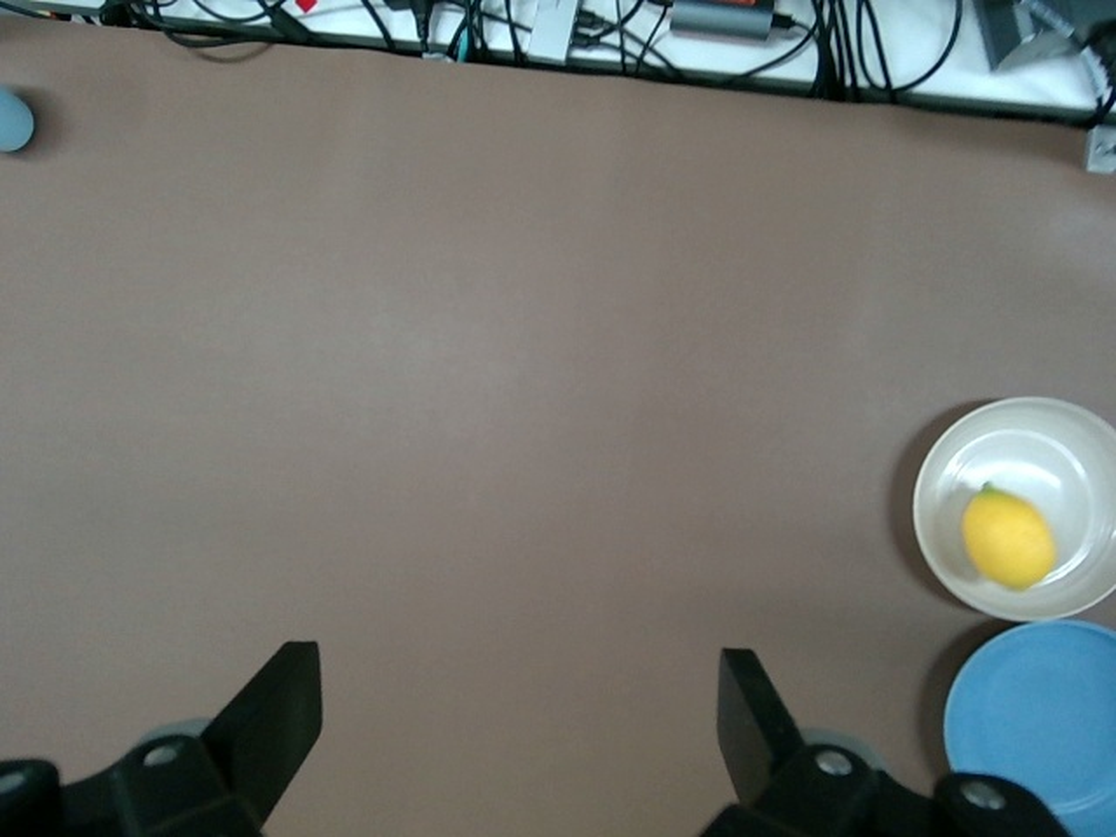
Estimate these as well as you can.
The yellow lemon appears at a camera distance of 0.562 m.
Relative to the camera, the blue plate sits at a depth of 0.607 m.
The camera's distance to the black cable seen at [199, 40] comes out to 0.689 m.
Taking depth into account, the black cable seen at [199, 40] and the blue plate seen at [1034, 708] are 1.037 m apart.
